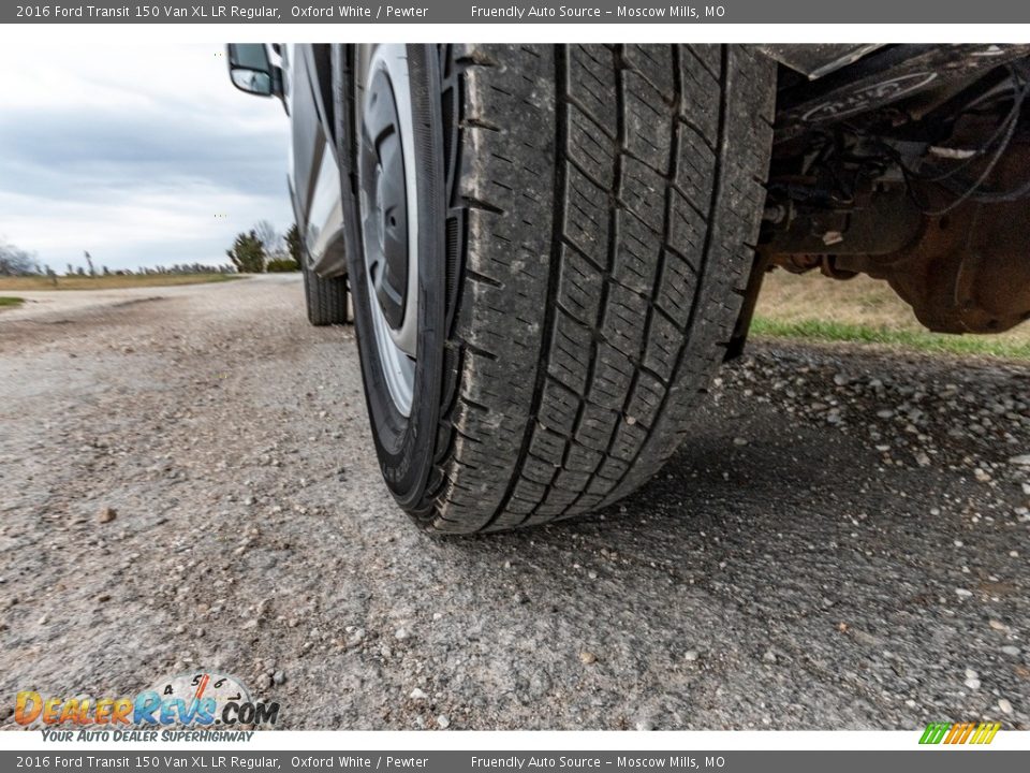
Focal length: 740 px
**Checking: how far is the wheel at <547, 264> from the wheel rim at <391, 219>?**
23.7 centimetres

